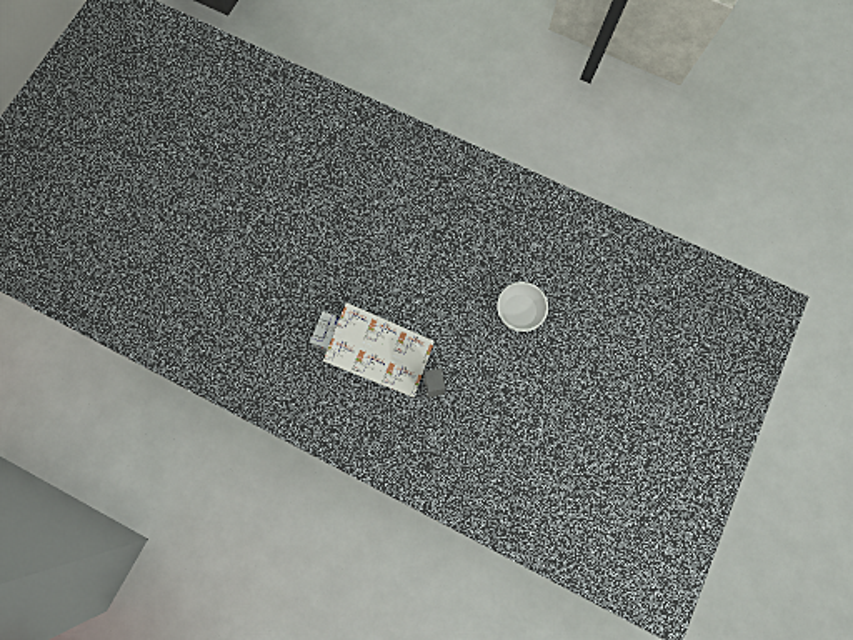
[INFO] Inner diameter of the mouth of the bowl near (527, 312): 9.7 cm
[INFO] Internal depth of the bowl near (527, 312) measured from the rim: 3.3 cm
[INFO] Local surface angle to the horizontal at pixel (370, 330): 23°
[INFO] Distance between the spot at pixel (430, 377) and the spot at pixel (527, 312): 27.6 cm
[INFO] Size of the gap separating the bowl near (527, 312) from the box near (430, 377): 16.7 cm
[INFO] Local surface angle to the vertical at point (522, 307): 90°
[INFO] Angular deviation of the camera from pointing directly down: 13°
